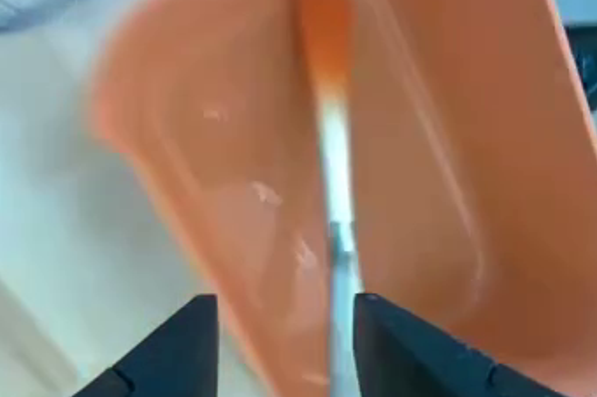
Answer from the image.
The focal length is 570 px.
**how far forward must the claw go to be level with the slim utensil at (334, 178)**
About 11.8 cm.

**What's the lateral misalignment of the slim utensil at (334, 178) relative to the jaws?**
Right by 2.5 cm.

